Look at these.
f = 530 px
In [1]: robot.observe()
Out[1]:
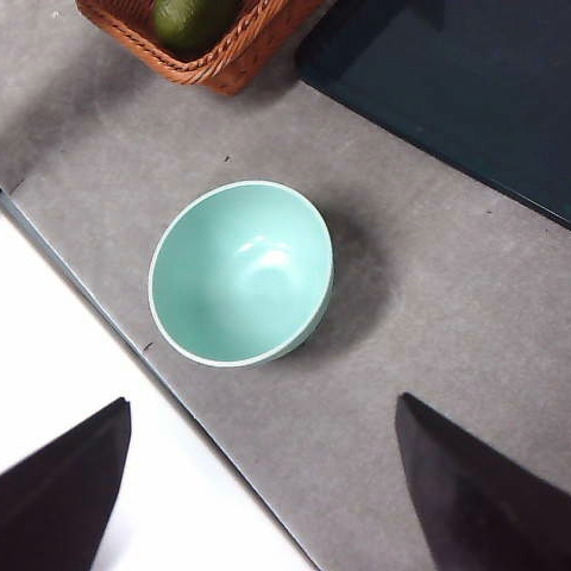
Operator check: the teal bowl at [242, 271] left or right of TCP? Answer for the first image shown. Left
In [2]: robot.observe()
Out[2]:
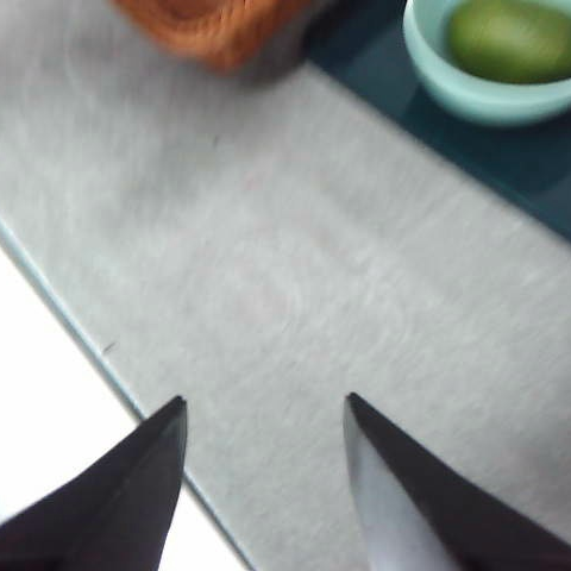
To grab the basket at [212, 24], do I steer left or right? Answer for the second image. Left
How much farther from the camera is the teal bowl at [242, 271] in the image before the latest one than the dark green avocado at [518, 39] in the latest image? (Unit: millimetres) 93 millimetres
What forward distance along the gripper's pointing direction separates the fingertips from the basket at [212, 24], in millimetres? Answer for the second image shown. About 254 millimetres
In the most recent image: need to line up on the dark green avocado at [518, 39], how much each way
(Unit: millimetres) Right: 136 millimetres, up: 90 millimetres
